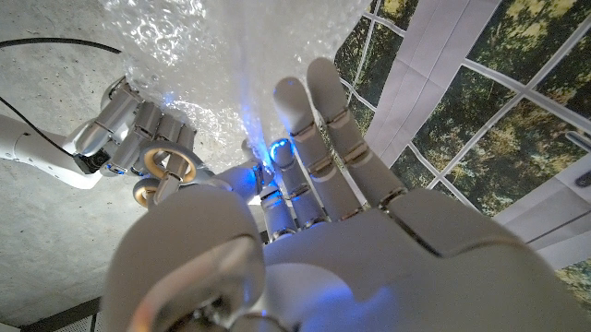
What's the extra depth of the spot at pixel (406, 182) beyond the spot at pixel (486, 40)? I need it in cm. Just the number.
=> 18.8
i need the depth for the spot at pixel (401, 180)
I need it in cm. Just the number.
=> 57.4
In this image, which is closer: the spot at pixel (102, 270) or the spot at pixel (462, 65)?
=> spot at pixel (462, 65)
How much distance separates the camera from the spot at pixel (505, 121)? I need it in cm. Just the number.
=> 36.2
